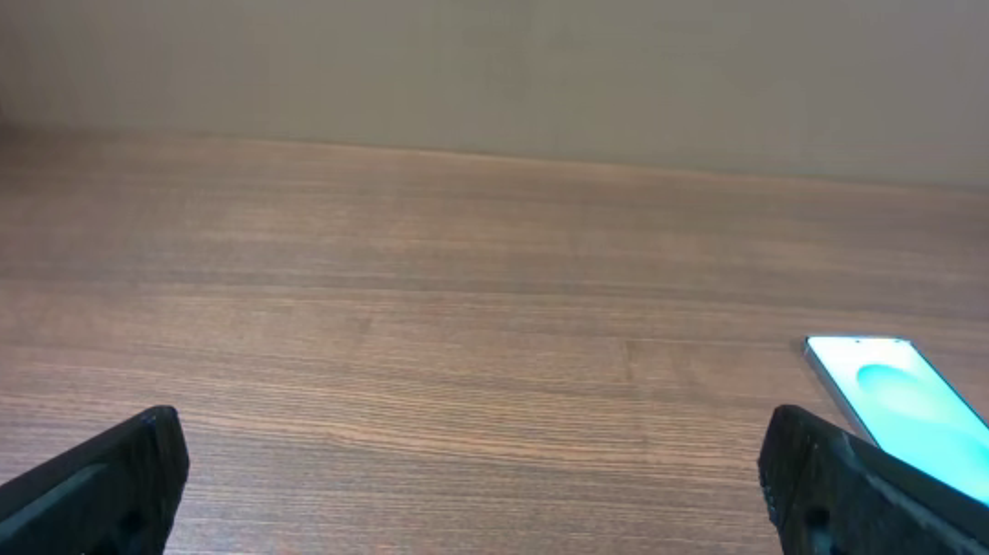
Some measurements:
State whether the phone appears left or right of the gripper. right
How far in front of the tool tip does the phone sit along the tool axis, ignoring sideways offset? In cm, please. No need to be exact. 19
